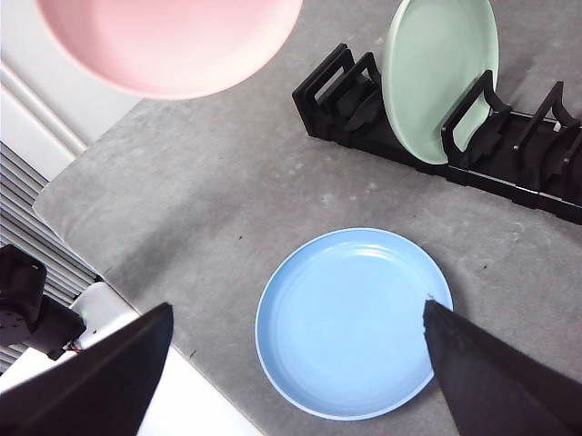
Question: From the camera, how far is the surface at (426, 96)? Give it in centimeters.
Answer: The distance between the lens and the surface at (426, 96) is 45.5 centimeters.

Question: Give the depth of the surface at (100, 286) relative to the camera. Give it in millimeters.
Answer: Along the camera's viewing axis, the surface at (100, 286) is 592 millimeters out.

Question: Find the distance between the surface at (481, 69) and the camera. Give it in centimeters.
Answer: The depth of the surface at (481, 69) is 50.2 centimeters.

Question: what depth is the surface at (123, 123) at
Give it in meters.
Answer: The camera is separated from the surface at (123, 123) by 0.860 meters.

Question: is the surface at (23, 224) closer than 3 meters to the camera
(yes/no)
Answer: yes

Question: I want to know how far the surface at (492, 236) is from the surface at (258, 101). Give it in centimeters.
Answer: A string stretched from the surface at (492, 236) to the surface at (258, 101) would measure 47.0 centimeters.

